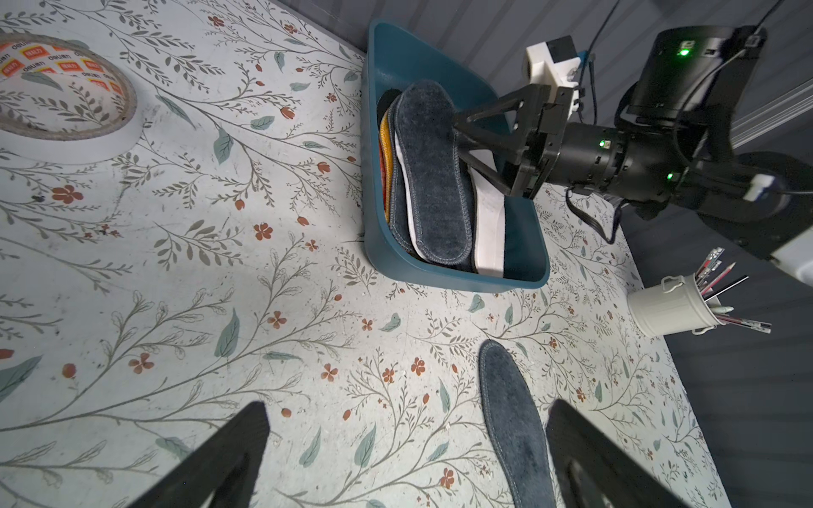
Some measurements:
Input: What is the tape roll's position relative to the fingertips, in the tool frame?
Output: 0.265 metres to the left / 0.085 metres up / 0.187 metres forward
